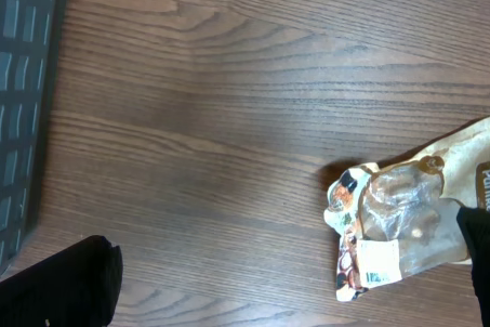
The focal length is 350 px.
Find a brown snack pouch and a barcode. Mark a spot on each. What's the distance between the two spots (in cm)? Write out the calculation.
Brown snack pouch: at (395, 203), depth ≈ 32.9 cm
Barcode: at (373, 277), depth ≈ 33.5 cm
Difference in the image plane ≈ 7.5 cm
Depth difference = 33.5 - 32.9 = 0.6 cm
Straight-line distance = √(difference in the image plane² + depth difference²) = √(7.5² + 0.6²) = 7.5 cm
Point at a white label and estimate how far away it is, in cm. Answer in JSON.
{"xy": [378, 252], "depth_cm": 33.2}
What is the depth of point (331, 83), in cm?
34.8
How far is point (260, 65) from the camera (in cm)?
34.1
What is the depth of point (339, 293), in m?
0.355
